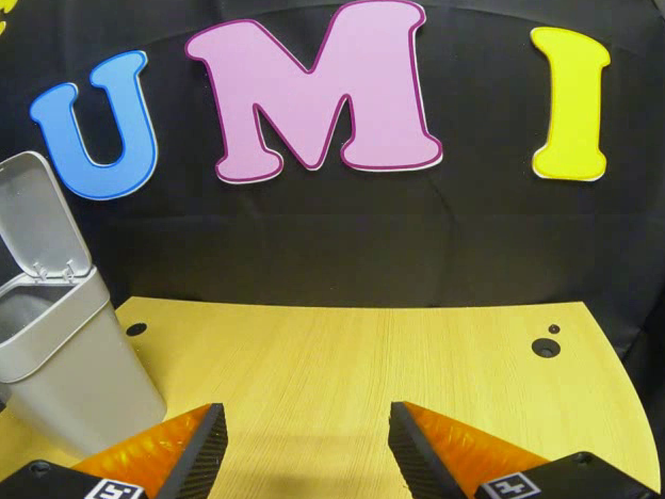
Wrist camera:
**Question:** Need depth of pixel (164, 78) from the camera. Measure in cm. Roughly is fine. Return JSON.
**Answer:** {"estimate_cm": 44}

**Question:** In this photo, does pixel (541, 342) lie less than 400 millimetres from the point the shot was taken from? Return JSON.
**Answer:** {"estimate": false}

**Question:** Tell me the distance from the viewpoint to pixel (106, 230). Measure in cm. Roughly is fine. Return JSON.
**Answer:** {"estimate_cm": 62}

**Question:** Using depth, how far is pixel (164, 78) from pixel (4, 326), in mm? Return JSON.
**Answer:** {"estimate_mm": 521}

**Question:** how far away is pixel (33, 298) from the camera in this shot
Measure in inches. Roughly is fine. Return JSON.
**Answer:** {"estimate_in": 15}

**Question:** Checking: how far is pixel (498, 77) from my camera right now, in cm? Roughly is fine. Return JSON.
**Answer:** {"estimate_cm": 39}

